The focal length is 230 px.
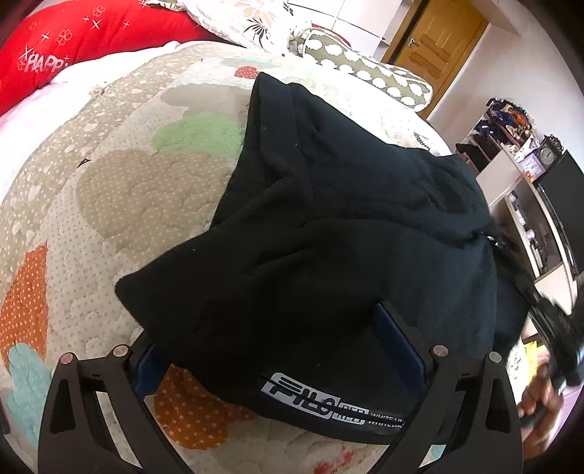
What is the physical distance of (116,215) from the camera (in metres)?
0.122

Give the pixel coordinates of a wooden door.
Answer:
(442, 40)

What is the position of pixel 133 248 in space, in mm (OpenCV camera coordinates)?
(-90, 6, 116)

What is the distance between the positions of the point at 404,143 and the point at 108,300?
0.419 metres

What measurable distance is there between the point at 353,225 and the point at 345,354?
7.5 centimetres

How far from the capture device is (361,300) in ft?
0.351

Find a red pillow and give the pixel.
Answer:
(73, 47)

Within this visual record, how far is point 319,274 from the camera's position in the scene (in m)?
0.113

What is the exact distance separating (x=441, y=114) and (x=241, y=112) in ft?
10.347

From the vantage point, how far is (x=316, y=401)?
80mm

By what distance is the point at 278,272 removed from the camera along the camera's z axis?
4.20 inches

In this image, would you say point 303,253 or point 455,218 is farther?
point 455,218

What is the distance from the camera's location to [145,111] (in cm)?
18.5

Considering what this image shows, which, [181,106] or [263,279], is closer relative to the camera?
[263,279]

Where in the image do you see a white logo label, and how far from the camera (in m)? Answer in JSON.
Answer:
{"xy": [329, 401], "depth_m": 0.082}

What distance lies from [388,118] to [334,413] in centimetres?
45.0

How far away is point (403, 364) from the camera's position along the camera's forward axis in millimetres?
71

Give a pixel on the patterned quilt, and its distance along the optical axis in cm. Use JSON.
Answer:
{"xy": [110, 190], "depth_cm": 12.9}

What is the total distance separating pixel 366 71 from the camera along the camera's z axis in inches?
17.25

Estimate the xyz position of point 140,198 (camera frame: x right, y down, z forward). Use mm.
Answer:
(-98, -28, 134)

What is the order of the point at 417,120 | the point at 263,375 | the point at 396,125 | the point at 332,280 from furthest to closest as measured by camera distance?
the point at 417,120 > the point at 396,125 > the point at 332,280 > the point at 263,375
